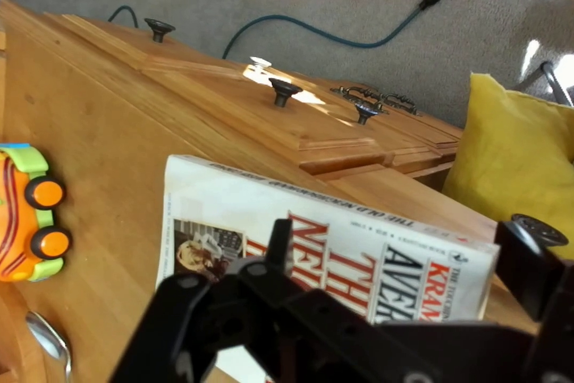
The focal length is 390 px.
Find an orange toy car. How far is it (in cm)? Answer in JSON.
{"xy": [13, 218], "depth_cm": 32.2}
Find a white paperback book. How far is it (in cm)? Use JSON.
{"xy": [225, 197], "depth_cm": 19.9}
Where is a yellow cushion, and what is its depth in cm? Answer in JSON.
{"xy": [507, 148], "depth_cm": 37.4}
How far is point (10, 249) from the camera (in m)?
0.32
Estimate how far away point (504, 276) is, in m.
0.15
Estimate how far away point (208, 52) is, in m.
1.33
